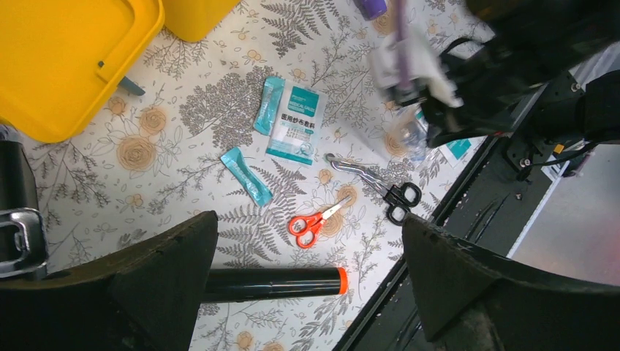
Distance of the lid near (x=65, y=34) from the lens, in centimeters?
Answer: About 26.1 centimeters from the camera.
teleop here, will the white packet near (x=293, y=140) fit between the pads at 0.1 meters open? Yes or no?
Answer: yes
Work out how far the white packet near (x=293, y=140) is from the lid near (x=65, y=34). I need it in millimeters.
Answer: My estimate is 239 millimeters.
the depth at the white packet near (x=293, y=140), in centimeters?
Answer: I'd estimate 39.4 centimeters.
